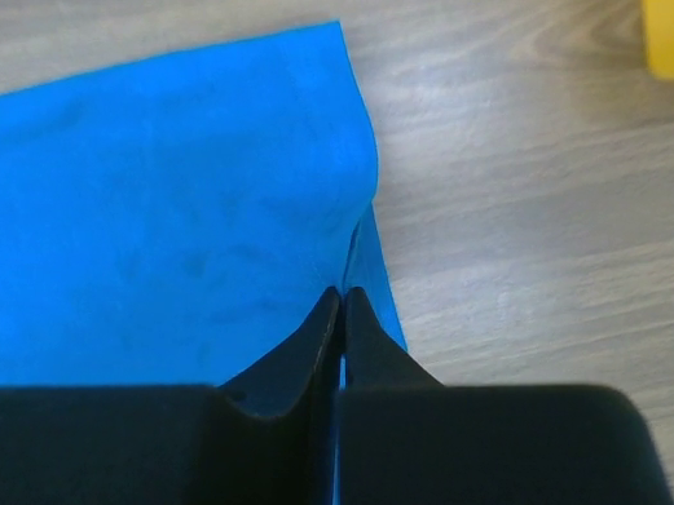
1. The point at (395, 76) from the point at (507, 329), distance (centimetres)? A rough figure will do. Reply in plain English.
About 11 centimeters apart.
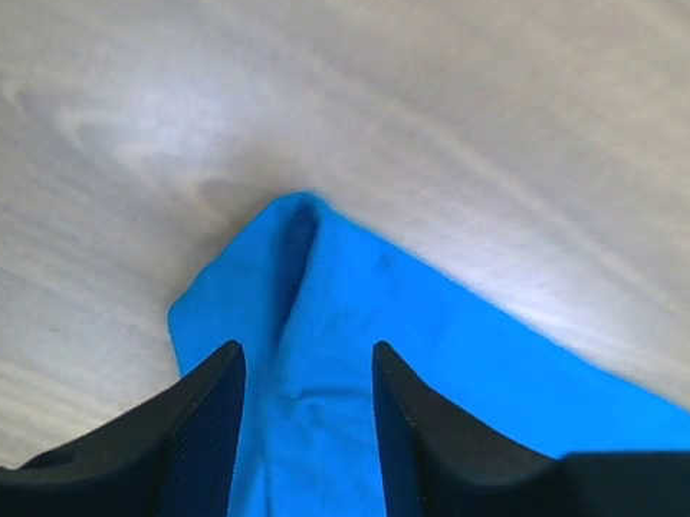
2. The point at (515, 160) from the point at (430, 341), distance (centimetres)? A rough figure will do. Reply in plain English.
About 8 centimeters apart.
